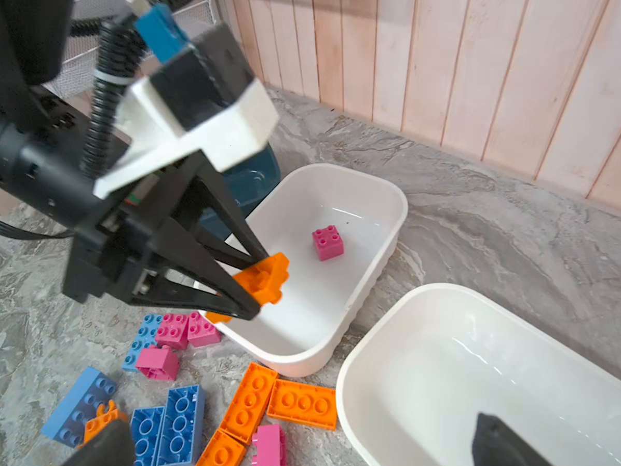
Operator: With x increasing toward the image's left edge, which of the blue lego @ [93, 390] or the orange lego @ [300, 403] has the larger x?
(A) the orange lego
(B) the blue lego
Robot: (B)
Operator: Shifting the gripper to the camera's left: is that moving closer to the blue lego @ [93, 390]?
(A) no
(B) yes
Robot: (B)
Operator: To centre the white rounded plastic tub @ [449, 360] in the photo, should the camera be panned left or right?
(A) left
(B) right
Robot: (B)
